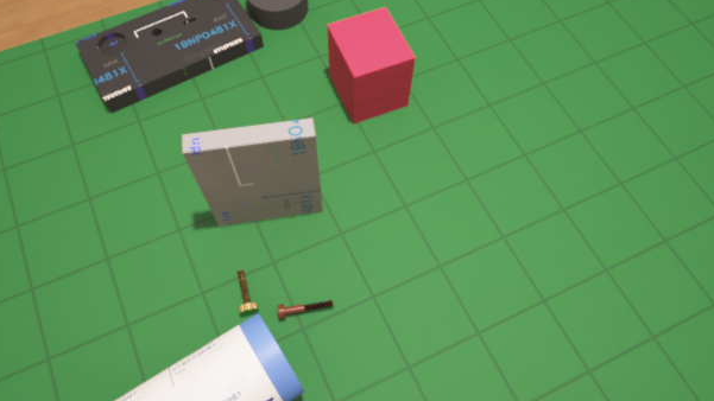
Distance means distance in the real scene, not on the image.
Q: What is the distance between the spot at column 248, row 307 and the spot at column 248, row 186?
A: 9 cm
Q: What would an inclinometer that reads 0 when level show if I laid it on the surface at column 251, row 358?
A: 1 degree
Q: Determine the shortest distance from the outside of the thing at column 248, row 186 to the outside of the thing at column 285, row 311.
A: 8 cm
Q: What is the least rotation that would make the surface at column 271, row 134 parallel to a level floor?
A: 2 degrees
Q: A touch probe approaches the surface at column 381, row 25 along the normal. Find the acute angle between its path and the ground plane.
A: 90 degrees
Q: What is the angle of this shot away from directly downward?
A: 27 degrees
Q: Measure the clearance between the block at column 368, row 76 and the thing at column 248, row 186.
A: 8 cm
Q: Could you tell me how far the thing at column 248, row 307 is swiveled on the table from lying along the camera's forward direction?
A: 18 degrees
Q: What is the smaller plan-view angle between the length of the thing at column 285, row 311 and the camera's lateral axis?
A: 10 degrees
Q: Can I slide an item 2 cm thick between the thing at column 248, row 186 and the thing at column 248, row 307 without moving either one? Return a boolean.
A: true
